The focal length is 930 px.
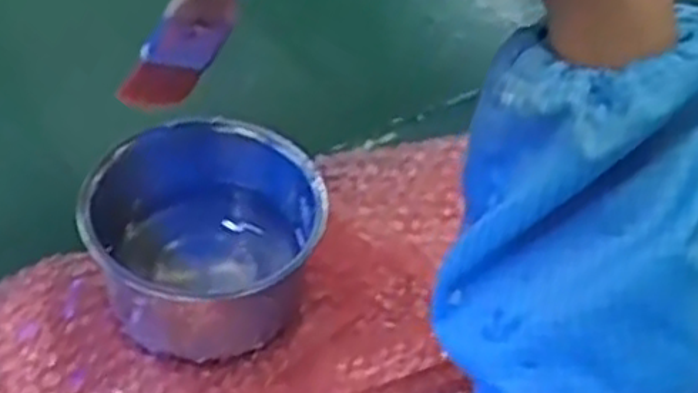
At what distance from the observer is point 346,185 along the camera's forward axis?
57.2 centimetres

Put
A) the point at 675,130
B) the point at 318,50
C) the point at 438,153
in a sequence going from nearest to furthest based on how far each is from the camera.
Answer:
1. the point at 675,130
2. the point at 438,153
3. the point at 318,50

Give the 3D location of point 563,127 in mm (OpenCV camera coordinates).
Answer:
(73, -24, 339)

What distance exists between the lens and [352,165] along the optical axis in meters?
0.578

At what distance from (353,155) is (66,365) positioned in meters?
0.221

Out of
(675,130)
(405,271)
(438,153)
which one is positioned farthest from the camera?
(438,153)

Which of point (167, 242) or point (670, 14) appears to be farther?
point (167, 242)

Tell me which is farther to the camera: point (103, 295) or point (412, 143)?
point (412, 143)

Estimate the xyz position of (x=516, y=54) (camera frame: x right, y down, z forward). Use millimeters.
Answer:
(62, -53, 367)

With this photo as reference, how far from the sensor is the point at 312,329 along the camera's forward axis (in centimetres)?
49.8

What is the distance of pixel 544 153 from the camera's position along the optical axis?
1.142 feet

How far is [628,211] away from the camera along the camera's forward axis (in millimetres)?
359

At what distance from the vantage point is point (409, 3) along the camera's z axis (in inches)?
24.10

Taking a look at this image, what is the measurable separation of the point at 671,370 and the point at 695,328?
0.058 ft

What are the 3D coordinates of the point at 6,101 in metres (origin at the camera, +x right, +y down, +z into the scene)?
(-0.239, -0.067, 0.627)

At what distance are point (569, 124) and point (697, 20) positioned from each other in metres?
0.072

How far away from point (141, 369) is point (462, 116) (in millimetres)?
277

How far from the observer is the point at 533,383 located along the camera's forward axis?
0.373 metres

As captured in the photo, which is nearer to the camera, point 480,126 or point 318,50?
point 480,126

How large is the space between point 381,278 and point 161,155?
0.142 m

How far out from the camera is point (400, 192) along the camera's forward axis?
0.577 m

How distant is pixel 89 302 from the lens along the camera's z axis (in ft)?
1.612

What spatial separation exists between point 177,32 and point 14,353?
21.0 centimetres
